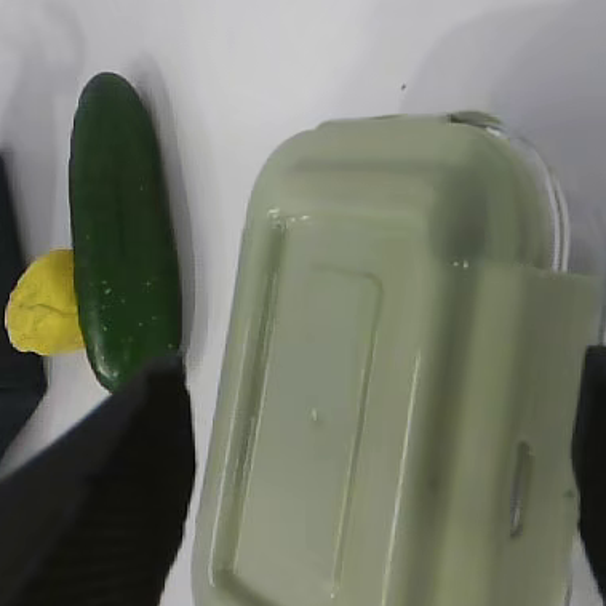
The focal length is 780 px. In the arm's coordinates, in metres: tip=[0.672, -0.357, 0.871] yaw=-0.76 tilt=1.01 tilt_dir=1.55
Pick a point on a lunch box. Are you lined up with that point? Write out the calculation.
Lunch box: at (398, 395)
Going straight down, the gripper lands at: (535, 407)
Gap right in the image ≈ -0.025 m
Gap up in the image ≈ 0.003 m
Image right, in the arm's axes = (cos(yaw), sin(yaw)) = (cos(-0.76), sin(-0.76)) = (0.725, -0.689)
Image up, in the arm's axes = (-sin(yaw), cos(yaw)) = (0.689, 0.725)
Move = gap right × image right + gap up × image up = -0.025 × (0.725, -0.689) + 0.003 × (0.689, 0.725) = (-0.016, 0.019) m
New position = tip + move = (0.672, -0.357) + (-0.016, 0.019) = (0.656, -0.338) m
Length of the move = √((-0.016)² + 0.019²) = 0.025 m
Lined up (within 0.02 m)? 0.025 ≥ 0.02, so no
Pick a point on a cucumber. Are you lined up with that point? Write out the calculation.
Cucumber: at (123, 251)
Going straight down, the gripper lands at: (535, 407)
Gap right in the image ≈ -0.231 m
Gap up in the image ≈ 0.077 m
Image right, in the arm's axes = (cos(yaw), sin(yaw)) = (cos(-0.76), sin(-0.76)) = (0.725, -0.689)
Image up, in the arm's axes = (-sin(yaw), cos(yaw)) = (0.689, 0.725)
Move = gap right × image right + gap up × image up = -0.231 × (0.725, -0.689) + 0.077 × (0.689, 0.725) = (-0.114, 0.215) m
New position = tip + move = (0.672, -0.357) + (-0.114, 0.215) = (0.558, -0.142) m
Length of the move = √((-0.114)² + 0.215²) = 0.243 m
Lined up (within 0.02 m)? 0.243 ≥ 0.02, so no
